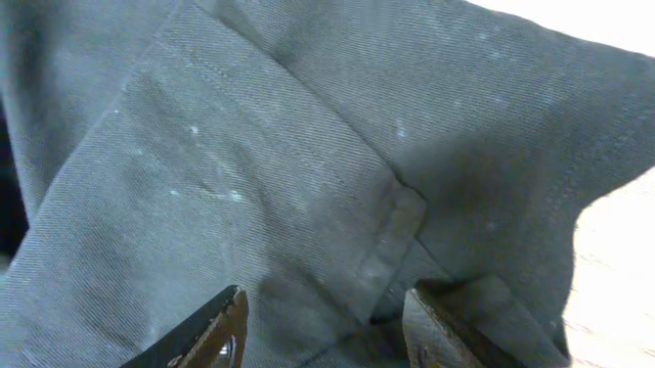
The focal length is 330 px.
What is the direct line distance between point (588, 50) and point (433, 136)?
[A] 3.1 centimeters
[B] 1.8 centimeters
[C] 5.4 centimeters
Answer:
C
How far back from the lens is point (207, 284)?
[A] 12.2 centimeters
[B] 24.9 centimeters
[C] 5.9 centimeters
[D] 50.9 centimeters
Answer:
A
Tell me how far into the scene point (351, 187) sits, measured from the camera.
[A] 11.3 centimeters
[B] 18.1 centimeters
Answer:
A
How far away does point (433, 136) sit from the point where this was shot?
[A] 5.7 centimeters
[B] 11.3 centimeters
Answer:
B
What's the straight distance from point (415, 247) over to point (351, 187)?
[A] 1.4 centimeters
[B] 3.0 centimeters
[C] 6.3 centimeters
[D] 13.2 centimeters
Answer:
B
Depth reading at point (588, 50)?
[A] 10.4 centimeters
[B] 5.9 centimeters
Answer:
A
